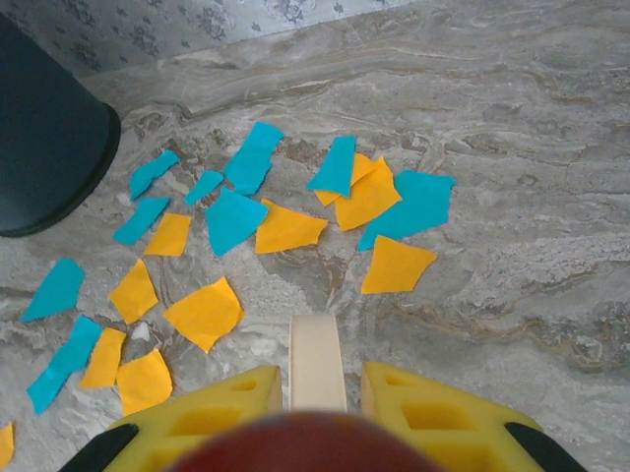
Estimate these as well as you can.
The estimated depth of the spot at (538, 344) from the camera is 10 in.
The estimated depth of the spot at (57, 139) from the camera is 18 in.
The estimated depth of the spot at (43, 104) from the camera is 17 in.
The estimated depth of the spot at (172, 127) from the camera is 20 in.
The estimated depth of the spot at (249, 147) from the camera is 17 in.
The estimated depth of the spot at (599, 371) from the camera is 10 in.
